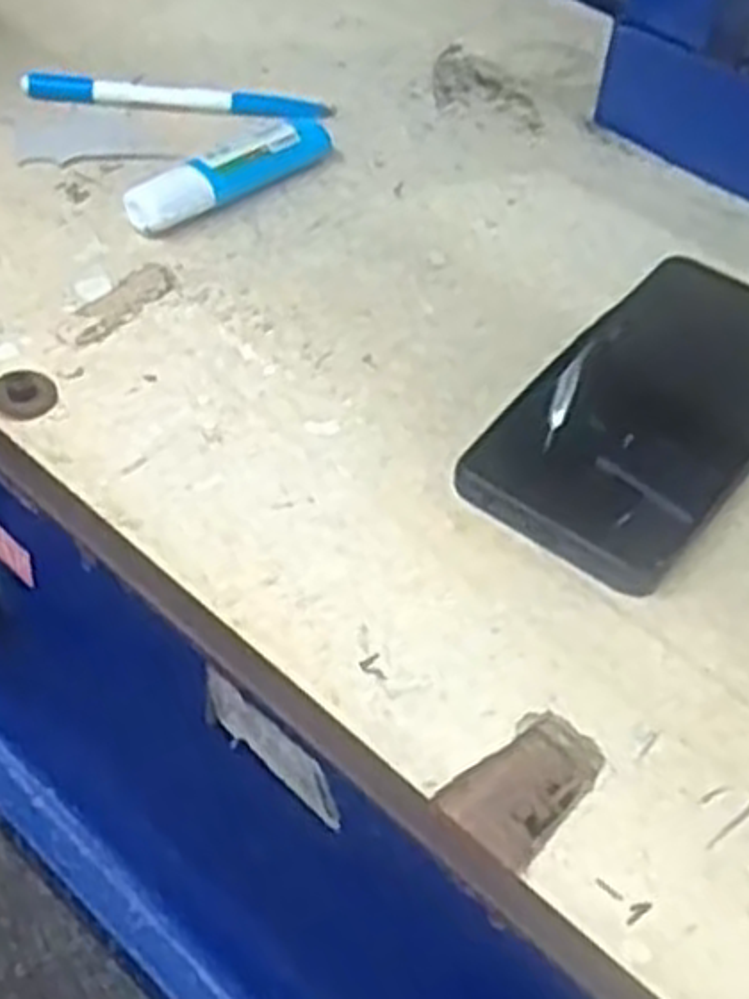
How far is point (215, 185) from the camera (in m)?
0.531
